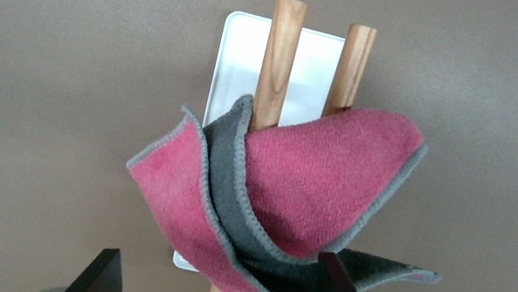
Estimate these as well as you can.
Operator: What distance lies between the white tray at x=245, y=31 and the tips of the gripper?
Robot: 187 mm.
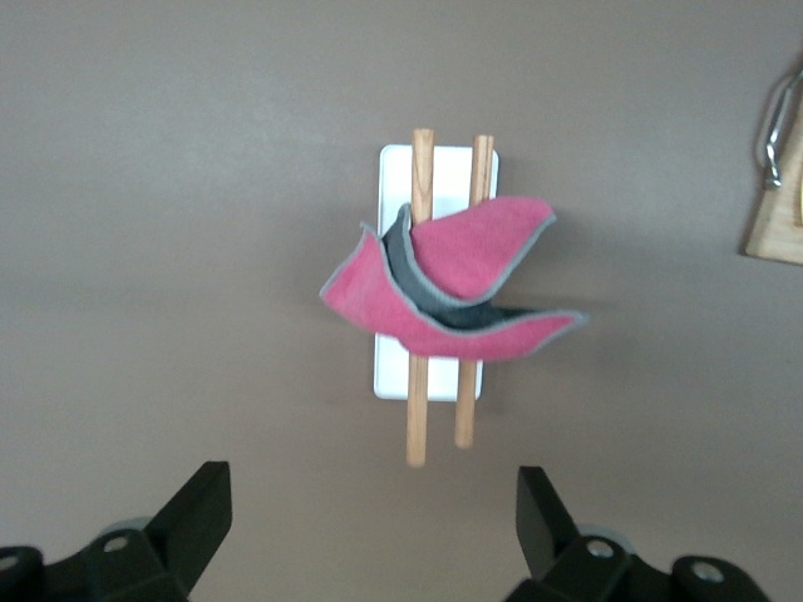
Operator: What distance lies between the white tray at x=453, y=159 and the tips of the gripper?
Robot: 340 mm.
